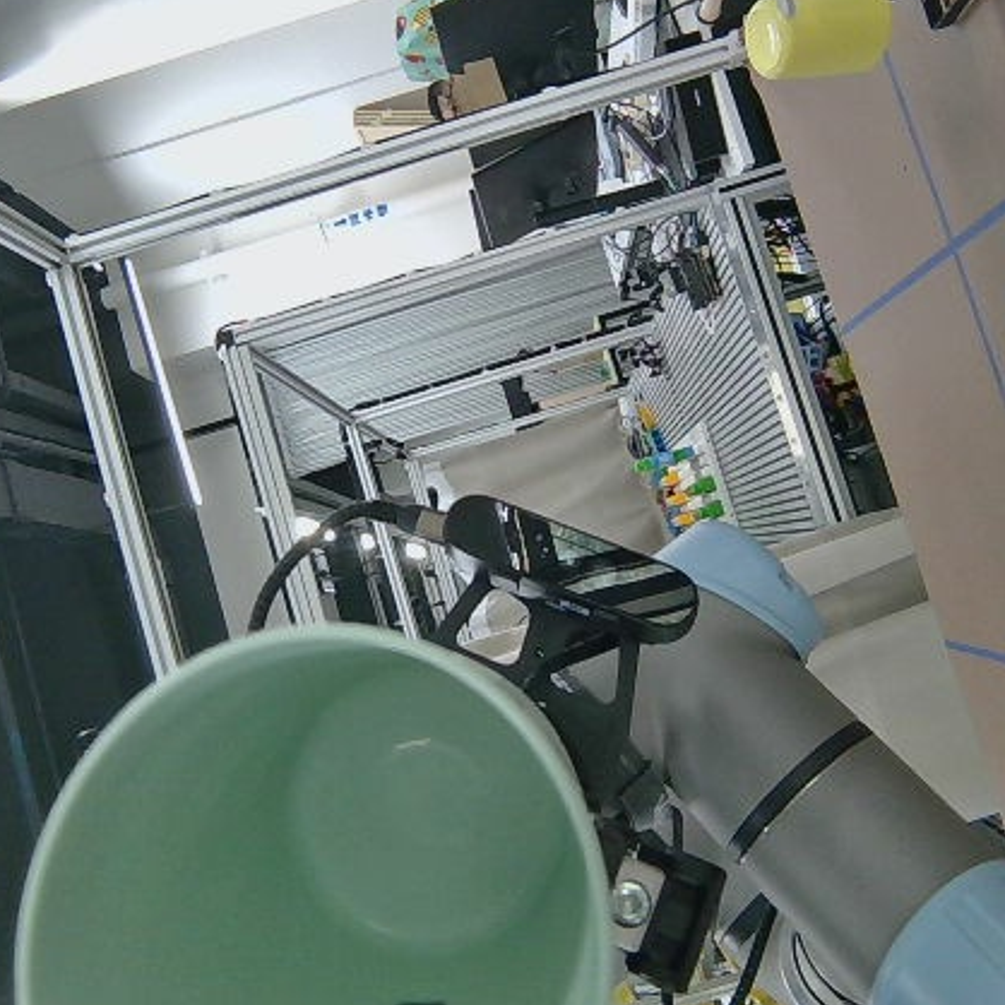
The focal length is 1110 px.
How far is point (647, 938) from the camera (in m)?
0.244
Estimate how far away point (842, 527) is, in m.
1.920
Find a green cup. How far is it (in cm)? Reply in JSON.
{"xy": [323, 840], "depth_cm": 24.0}
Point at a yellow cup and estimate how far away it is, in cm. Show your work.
Location: (835, 32)
Endpoints: (749, 47), (891, 13)
Size in the image = sqrt((891 - 749)^2 + (47 - 13)^2) = 146 px
Real size ≈ 10.2 cm
Depth = focal length * real size / size in the image = 1110 * 10.2 / 146 = 77.5 cm
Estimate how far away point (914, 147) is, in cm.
100.4
